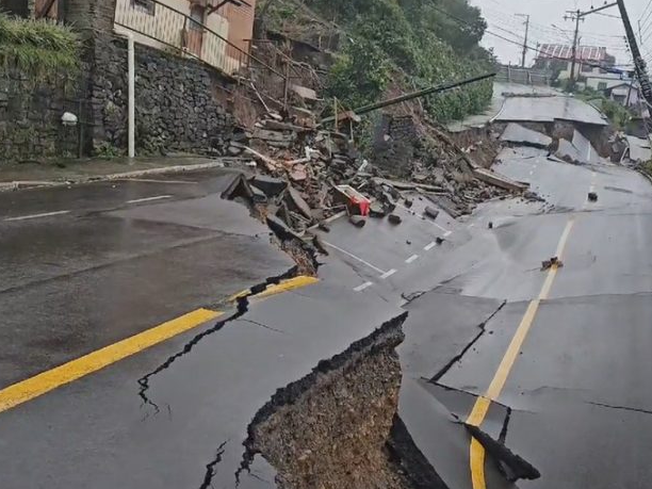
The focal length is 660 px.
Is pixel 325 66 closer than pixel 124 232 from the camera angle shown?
No

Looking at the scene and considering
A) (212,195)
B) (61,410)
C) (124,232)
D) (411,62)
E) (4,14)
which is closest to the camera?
(61,410)

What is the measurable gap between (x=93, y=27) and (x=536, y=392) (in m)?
14.1

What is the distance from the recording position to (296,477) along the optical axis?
11.5 feet

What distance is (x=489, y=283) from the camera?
54.3 feet

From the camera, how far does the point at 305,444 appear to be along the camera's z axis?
12.5ft

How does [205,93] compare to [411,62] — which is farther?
[411,62]

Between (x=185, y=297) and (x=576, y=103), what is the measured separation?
213 ft

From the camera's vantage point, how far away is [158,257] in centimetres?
701

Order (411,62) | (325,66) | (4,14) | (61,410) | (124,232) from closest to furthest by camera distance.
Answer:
(61,410) → (124,232) → (4,14) → (325,66) → (411,62)

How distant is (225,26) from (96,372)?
80.8 ft

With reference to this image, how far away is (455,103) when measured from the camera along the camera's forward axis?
45.7 metres

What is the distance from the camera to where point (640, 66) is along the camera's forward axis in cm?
3942

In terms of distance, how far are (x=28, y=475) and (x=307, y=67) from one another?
31.1 meters

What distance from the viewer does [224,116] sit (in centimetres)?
2215

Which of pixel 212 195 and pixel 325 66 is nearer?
pixel 212 195

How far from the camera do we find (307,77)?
32.1 metres

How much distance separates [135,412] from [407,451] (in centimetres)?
255

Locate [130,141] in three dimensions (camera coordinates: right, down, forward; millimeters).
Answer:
(-5262, -2789, 18116)

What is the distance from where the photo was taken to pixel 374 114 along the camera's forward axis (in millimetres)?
30832

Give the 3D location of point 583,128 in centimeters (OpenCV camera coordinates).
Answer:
(2162, -976, 5493)

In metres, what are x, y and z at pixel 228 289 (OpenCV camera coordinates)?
(-0.82, 0.38, 5.64)

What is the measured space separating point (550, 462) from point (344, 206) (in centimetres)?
1193
